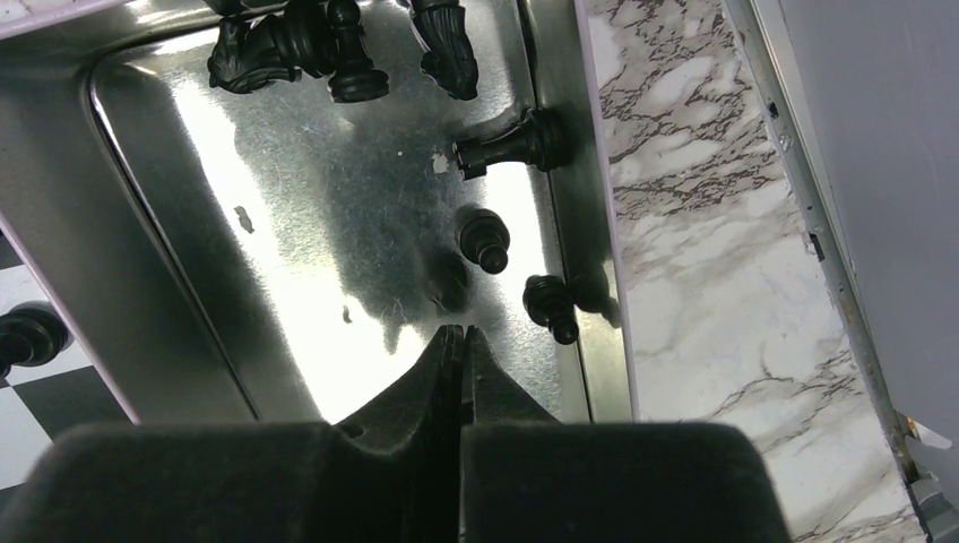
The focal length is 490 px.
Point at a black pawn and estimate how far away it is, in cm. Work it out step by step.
Position in the image: (547, 299)
Endpoints: (530, 314), (572, 306)
Size in pixels = √((572 − 530)² + (314 − 306)²) = 43 px
Actual size ≈ 1.4 cm
Depth = focal length × actual size / size in pixels = 490 × 1.4 / 43 = 16.0 cm
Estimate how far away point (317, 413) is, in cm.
17.0
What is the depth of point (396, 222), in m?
0.149
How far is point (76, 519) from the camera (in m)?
0.031
